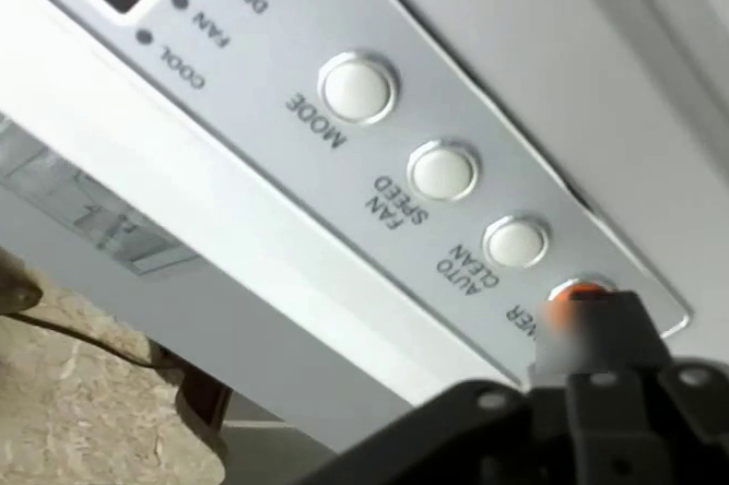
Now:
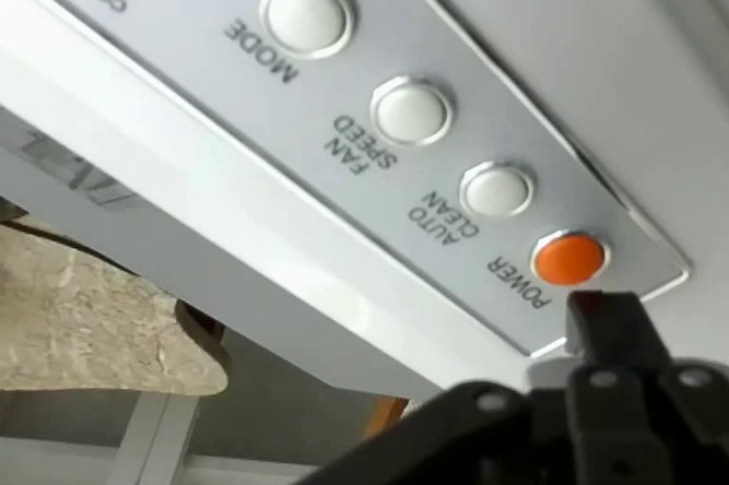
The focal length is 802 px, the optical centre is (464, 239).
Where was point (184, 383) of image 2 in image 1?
[180, 478]
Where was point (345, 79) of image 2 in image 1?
[386, 143]
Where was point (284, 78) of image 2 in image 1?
[334, 143]
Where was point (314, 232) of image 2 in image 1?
[352, 284]
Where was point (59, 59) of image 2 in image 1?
[142, 130]
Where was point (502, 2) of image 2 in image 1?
[522, 76]
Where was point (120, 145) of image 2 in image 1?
[187, 206]
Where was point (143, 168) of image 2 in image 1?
[205, 227]
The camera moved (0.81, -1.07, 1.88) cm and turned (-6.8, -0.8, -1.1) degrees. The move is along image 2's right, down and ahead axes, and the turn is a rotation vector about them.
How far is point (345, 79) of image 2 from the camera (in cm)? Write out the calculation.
Match in image 1: (386, 143)
Lens distortion: small
With the camera's turn undone = (386, 143) rotated by (6.8, 0.8, 1.1) degrees = (399, 43)
Parallax in x = 399 - 345 = 54 px
Pixels from centre = 399 - 464 = -65 px
Depth = (focal length * move right - pixels from centre * move ahead) / parallax = (802 * 0.81 - (-65) * 1.88) / 54 = (649.62 - (-122.2)) / 54 = 771.82 / 54 = 14.3 cm
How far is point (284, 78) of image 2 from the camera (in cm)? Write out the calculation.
Match in image 1: (334, 143)
Lens distortion: small
With the camera's turn undone = (334, 143) rotated by (6.8, 0.8, 1.1) degrees = (346, 42)
Parallax in x = 346 - 284 = 62 px
Pixels from centre = 346 - 464 = -118 px
Depth = (focal length * move right - pixels from centre * move ahead) / parallax = (802 * 0.81 - (-118) * 1.88) / 62 = (649.62 - (-221.84)) / 62 = 871.46 / 62 = 14.1 cm
